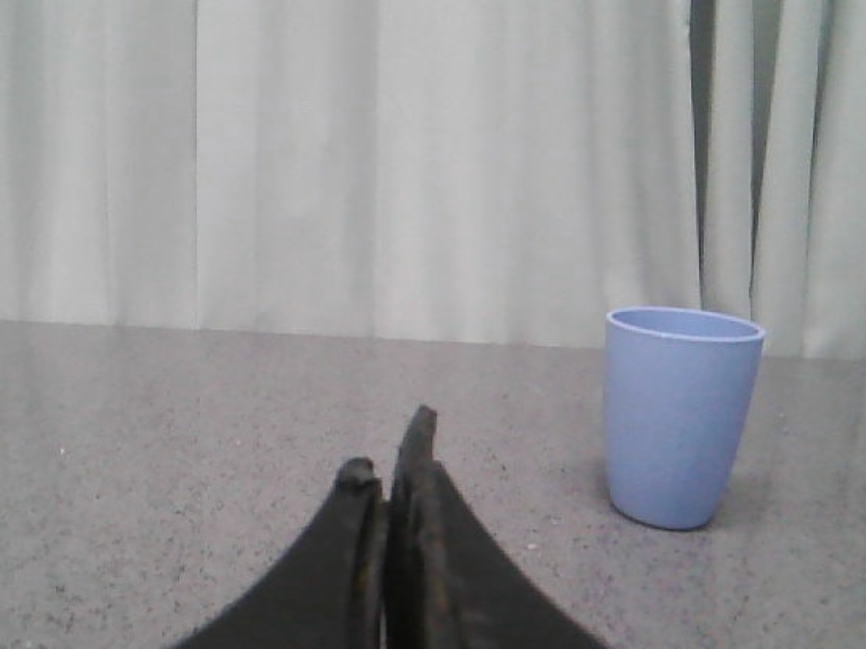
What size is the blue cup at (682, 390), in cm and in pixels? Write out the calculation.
Real size ≈ 12.4 cm
Edge pixels: (675, 528), (687, 309)
Size in pixels = sqrt((687 - 675)^2 + (528 - 309)^2) = 219 px
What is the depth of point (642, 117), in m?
0.74
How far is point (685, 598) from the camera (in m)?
0.34
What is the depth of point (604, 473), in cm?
47.8
